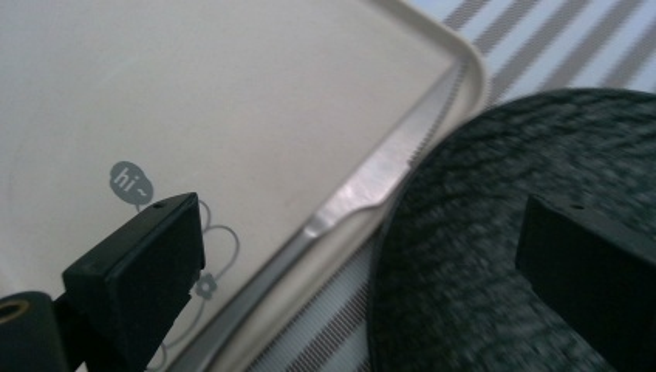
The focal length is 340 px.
- Is it the case that point <37, 200> lies farther from the camera than point <87, 30>? True or false?
- false
- Depth to point <647, 166>, please. Reply in plain English.
- 15.1 centimetres or so.
- I'd like the distance from the camera to point <229, 248>. Reply in plain English.
- The depth is 17.2 centimetres.
- How far away from the viewer does point <115, 73> sit? Reply in plain English.
- Depth: 20.9 centimetres.
- Camera distance of point <330, 65>? Reply in plain English.
- Looks like 20.0 centimetres.
- how far away is point <344, 330> from the camera in this shot
Reply in plain English.
- It's about 15.6 centimetres away.
- How far do you reckon point <37, 200> is from point <229, 248>? Reply in plain English.
- Around 11.6 centimetres, point to point.
